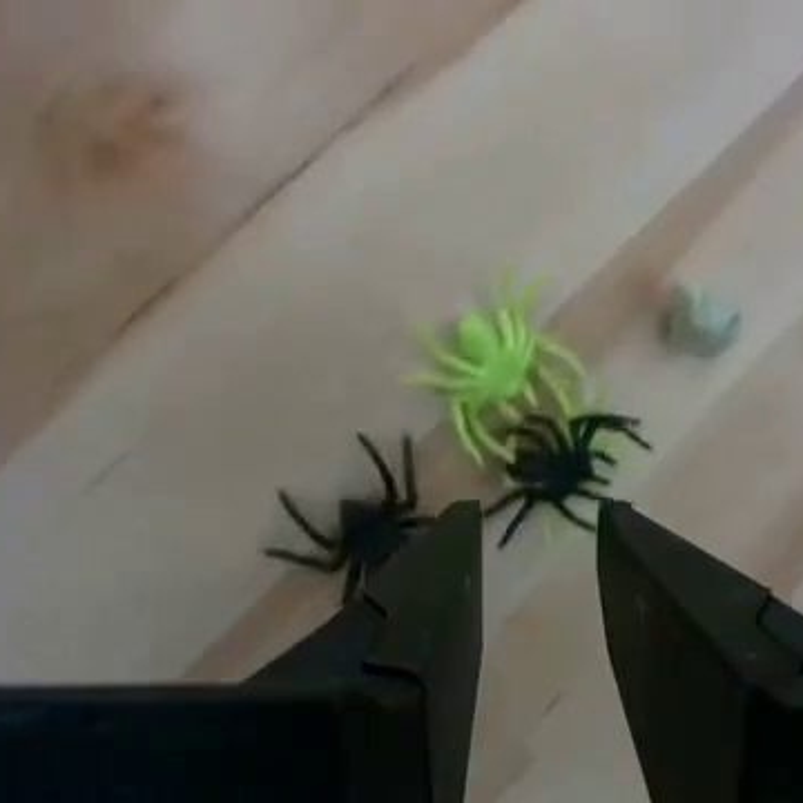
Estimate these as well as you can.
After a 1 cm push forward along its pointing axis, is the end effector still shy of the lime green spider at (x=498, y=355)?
Yes.
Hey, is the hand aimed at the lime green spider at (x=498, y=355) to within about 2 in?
Yes.
